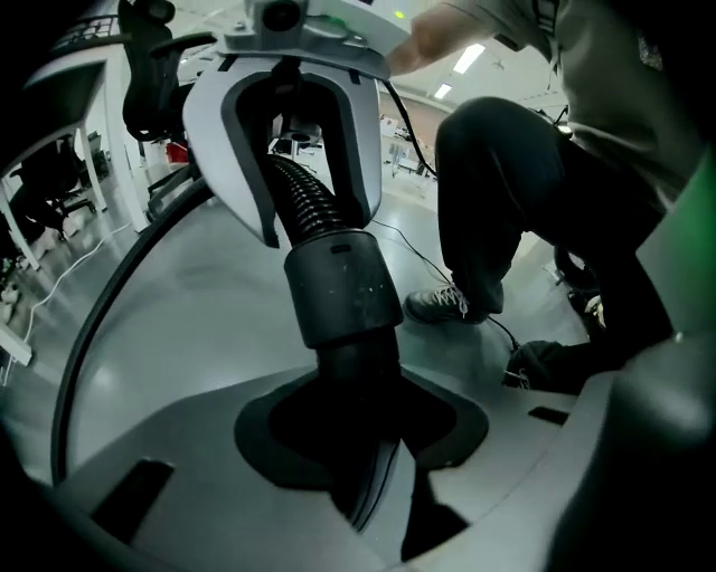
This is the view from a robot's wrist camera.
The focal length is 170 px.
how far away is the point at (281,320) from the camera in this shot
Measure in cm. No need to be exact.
32
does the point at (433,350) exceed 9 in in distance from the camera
yes
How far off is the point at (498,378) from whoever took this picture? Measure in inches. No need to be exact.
13
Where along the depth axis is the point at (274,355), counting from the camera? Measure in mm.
273
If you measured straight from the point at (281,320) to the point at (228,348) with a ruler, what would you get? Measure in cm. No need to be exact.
11
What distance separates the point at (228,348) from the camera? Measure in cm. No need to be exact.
26
